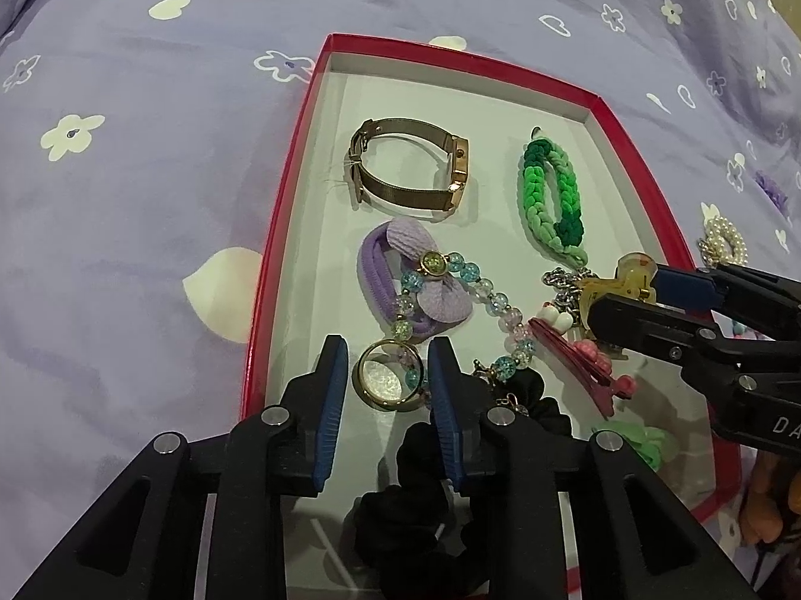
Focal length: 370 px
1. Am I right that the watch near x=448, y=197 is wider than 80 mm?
no
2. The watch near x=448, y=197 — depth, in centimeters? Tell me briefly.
The distance from the camera to the watch near x=448, y=197 is 16.2 cm.
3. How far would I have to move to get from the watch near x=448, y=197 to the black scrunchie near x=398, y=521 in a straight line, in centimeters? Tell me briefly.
Between the watch near x=448, y=197 and the black scrunchie near x=398, y=521, the distance is 13.1 cm.
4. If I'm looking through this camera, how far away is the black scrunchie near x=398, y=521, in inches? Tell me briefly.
The range from the camera to the black scrunchie near x=398, y=521 is 3.4 in.
